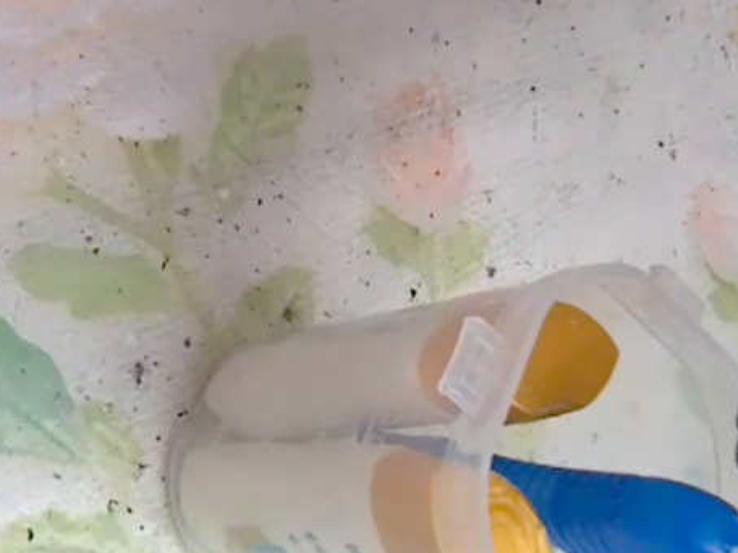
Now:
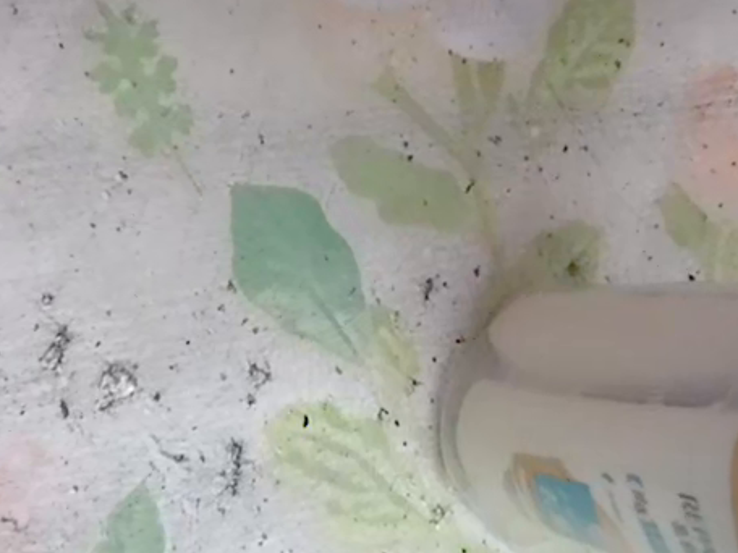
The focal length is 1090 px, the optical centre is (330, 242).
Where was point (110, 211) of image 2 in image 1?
out of view
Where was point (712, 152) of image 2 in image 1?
[413, 168]
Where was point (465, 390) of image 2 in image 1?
[183, 465]
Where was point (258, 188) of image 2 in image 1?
out of view
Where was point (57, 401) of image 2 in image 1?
out of view
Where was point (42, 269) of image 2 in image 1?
out of view
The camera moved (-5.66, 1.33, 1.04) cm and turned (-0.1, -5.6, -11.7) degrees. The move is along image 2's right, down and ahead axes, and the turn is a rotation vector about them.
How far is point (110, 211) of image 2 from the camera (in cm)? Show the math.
Match in image 1: out of view, so can't triangulate
Estimated depth ≈ 25.5 cm
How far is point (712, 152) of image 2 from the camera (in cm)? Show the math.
Match in image 1: (413, 168)
Lens distortion: small
Without the rotation = (413, 168) rotated by (0.1, 5.6, 11.7) degrees = (534, 195)
Shift in x = 534 − 712 = -178 px
Pixels from centre = 534 − 330 = 204 px
Depth = (focal length × move right − pixels from centre × move ahead) ÷ shift = (1090 × (-5.66) − 204 × 1.04) ÷ (-178) = (-6169.4 − 212.16) ÷ (-178) = -6381.56 ÷ (-178) = 35.9 cm
